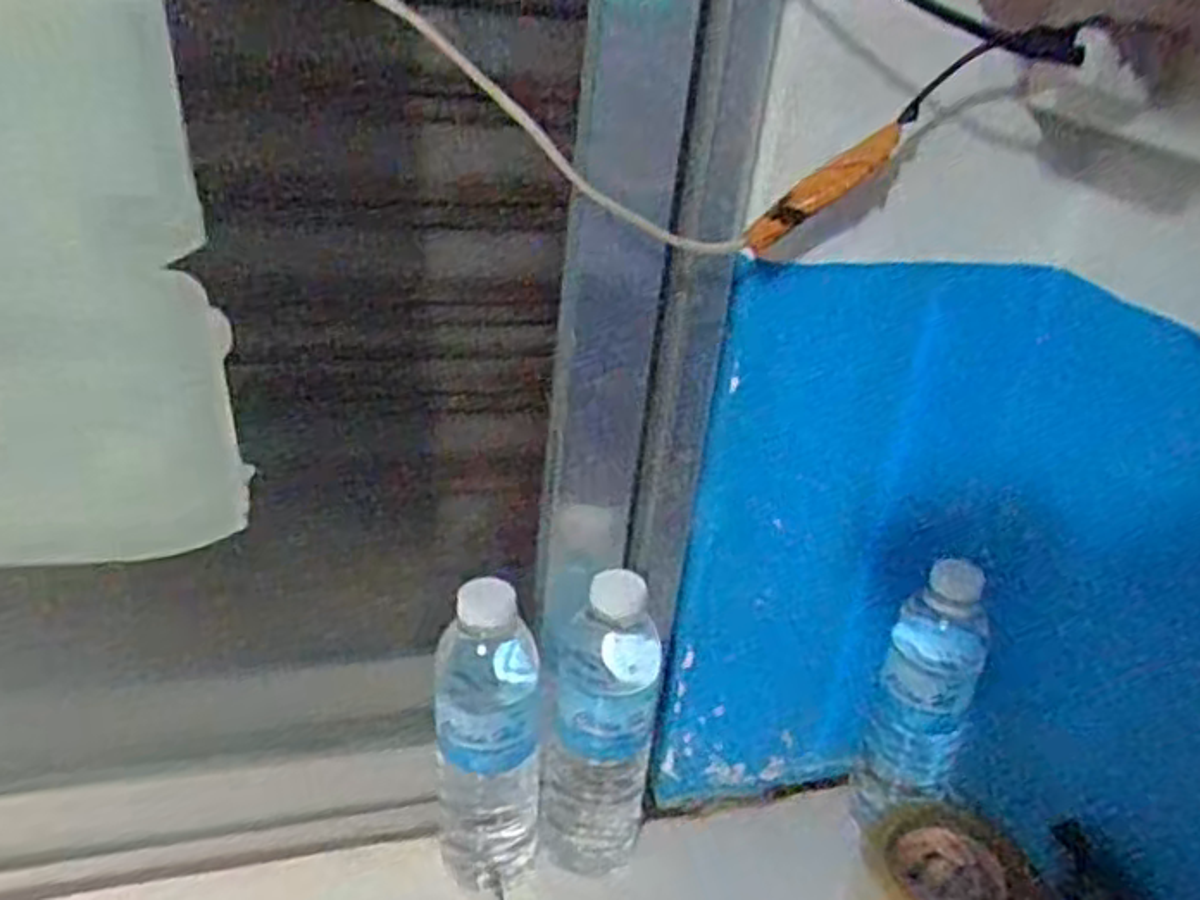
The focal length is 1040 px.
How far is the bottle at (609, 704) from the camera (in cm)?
64.3
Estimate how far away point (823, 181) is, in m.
0.48
